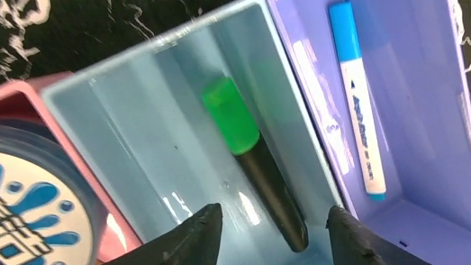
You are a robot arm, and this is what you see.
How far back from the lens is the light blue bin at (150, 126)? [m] 0.177 meters
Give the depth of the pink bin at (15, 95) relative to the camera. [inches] 3.9 inches
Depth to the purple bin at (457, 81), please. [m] 0.156 meters
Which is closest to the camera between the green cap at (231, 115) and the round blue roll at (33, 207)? the round blue roll
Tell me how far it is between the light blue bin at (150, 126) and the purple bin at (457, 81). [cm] 14.7 centimeters
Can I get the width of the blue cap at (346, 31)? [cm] 1.2 centimeters
